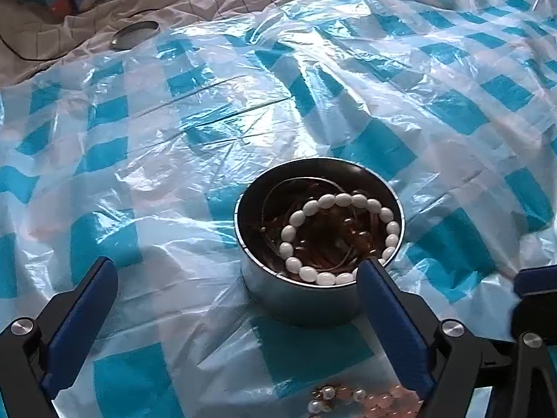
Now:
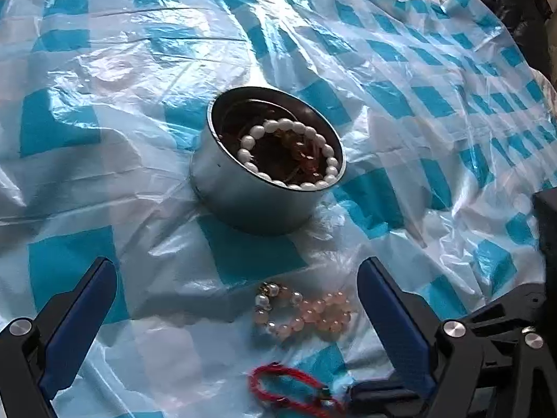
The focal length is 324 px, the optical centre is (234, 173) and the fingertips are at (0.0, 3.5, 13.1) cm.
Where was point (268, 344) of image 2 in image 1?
out of view
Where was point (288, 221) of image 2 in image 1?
[346, 310]
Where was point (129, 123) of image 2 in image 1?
[170, 233]
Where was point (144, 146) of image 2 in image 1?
[186, 256]
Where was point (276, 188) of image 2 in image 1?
[314, 289]
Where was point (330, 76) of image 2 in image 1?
[384, 111]
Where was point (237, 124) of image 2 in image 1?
[287, 204]
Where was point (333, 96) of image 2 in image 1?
[391, 135]
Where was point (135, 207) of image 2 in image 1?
[181, 322]
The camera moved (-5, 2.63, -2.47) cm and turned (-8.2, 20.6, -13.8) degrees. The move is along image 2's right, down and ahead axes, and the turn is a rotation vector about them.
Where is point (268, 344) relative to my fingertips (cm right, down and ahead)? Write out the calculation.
Same point in image 1: out of view, so can't triangulate
Depth by eye ≈ 16.2 cm
Right of the camera ≈ 1.9 cm
Down from the camera ≈ 9.6 cm
From the fingertips = (right, down, depth) - fingertips = (1.9, 9.6, 16.2) - (0.0, 3.5, 13.1) = (1.9, 6.1, 3.1) cm
Would the fingertips close on that exact spot? no
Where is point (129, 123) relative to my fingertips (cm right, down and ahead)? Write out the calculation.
Same point in image 1: (170, 233)
Lens distortion: small
Without the rotation = (170, 233) rotated by (8.2, -20.6, 13.8) degrees = (27, 157)
Shift in x = 27 - 129 = -102 px
Pixels from centre = 27 - 234 = -207 px
Depth = (focal length * move right - pixels from centre * move ahead) / shift = (324 * (-5) - (-207) * (-2.47)) / (-102) = (-1620 - 511.29) / (-102) = -2131.29 / (-102) = 20.9 cm
Right of the camera ≈ -7.1 cm
Down from the camera ≈ -3.3 cm
From the fingertips = (right, down, depth) - fingertips = (-7.1, -3.3, 20.9) - (0.0, 3.5, 13.1) = (-7.1, -6.8, 7.8) cm
Would the fingertips close on that exact spot? no
